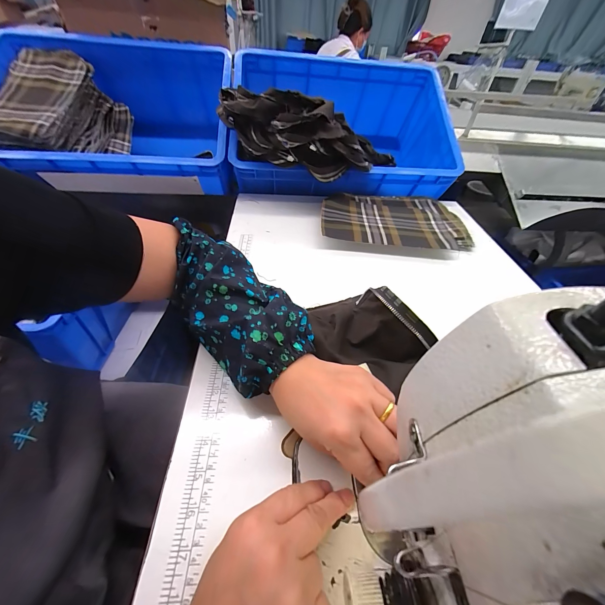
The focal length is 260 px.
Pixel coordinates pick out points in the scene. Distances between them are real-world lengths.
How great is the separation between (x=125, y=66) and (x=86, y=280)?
655 millimetres

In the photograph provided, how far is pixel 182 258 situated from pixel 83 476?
25.5 centimetres

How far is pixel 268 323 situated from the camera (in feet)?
0.822

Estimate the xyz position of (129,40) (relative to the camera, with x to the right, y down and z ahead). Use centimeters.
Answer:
(-39.1, -59.3, 58.4)

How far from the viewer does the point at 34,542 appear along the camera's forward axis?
213mm

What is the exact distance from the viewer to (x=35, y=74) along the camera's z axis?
1.780ft

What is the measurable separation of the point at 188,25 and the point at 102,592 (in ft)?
3.753

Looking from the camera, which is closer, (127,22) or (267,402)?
(267,402)

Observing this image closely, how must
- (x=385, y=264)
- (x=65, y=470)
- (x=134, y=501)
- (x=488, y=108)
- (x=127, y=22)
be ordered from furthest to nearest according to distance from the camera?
(x=488, y=108) → (x=127, y=22) → (x=385, y=264) → (x=134, y=501) → (x=65, y=470)

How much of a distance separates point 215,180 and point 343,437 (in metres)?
0.578

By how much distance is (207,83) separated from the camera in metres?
0.656

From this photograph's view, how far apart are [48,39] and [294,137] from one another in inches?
24.60

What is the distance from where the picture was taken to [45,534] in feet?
0.731

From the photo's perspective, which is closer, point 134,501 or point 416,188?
point 134,501

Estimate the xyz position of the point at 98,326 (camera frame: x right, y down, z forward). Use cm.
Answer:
(-50.3, 6.0, 63.6)

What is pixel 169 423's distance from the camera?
0.335 metres

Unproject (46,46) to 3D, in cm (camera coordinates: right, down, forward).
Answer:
(-55.9, -55.9, 56.2)

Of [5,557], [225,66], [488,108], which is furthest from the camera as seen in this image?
[488,108]

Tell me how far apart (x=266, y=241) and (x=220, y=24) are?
2.291 ft

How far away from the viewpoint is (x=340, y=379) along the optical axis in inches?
8.94

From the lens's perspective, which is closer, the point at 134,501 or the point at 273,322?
the point at 273,322

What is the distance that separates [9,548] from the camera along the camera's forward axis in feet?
0.642

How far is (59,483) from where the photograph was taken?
244 mm
